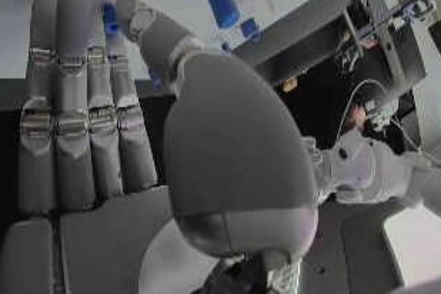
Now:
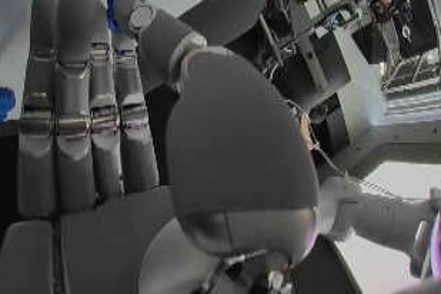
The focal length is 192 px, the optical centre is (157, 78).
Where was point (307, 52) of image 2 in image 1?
[386, 43]
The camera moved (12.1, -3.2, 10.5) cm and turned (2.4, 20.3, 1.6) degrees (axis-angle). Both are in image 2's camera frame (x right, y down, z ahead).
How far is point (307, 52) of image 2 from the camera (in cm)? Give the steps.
In image 1: (386, 43)
Lens distortion: too large to triangulate
Estimated depth ≈ 94.4 cm
